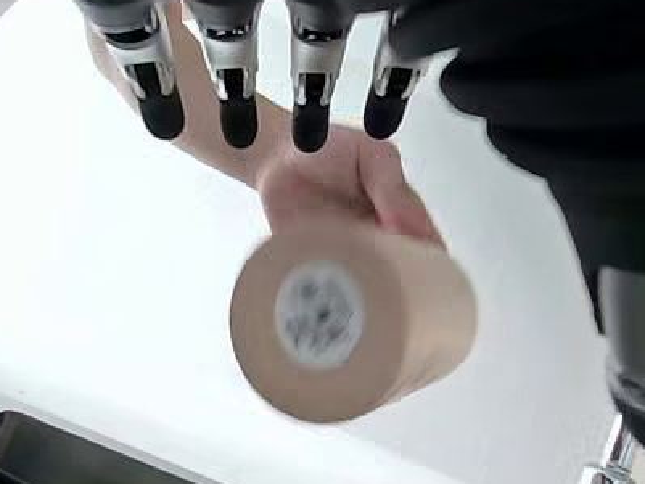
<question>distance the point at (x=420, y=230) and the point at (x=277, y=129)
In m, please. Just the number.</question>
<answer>0.120</answer>
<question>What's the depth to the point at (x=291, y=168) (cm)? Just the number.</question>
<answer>30.9</answer>
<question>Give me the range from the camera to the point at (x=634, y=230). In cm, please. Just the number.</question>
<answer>7.9</answer>
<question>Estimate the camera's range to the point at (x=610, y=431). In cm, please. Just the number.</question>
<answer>42.6</answer>
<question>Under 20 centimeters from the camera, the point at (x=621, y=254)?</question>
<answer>yes</answer>
